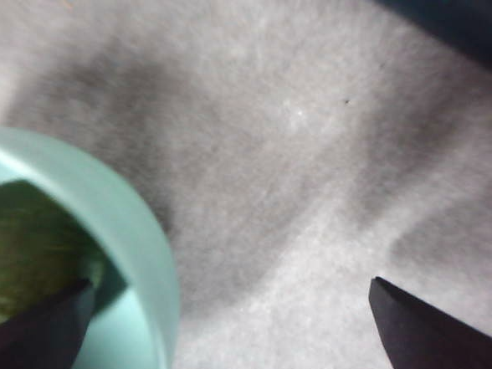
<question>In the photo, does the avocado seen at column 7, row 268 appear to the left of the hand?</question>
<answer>Yes.</answer>
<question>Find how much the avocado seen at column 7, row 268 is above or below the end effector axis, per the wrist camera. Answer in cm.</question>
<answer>Up by 1.4 centimetres.</answer>
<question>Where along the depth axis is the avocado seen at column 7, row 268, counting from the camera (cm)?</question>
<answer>About 11.0 centimetres.</answer>
